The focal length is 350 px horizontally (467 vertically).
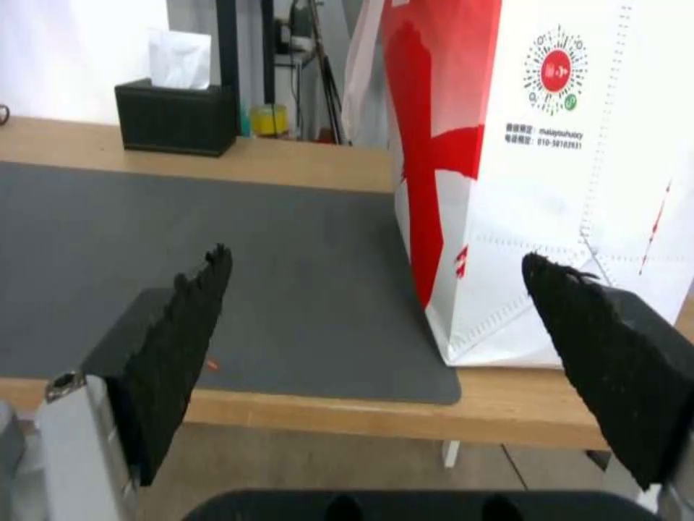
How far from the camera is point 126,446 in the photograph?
0.077 meters

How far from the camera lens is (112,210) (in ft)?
1.656

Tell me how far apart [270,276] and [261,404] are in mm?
158

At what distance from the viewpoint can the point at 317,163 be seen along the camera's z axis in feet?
2.510

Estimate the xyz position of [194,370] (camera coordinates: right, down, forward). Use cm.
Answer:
(-4.5, 2.3, 10.1)

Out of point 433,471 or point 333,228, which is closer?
point 333,228

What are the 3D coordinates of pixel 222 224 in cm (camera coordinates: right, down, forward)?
(-18.6, -4.4, 51.0)

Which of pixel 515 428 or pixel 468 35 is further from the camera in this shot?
pixel 515 428

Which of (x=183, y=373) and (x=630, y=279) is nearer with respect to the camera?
(x=183, y=373)

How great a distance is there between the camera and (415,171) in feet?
0.989

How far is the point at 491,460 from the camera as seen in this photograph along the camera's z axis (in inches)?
50.07

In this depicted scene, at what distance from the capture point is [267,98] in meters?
1.400

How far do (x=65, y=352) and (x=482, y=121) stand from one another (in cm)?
37.8

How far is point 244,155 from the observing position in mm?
743

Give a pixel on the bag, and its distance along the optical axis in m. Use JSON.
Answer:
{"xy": [550, 181], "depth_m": 0.253}

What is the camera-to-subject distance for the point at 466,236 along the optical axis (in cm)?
26.9

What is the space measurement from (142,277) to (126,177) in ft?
0.895

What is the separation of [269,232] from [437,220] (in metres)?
0.292
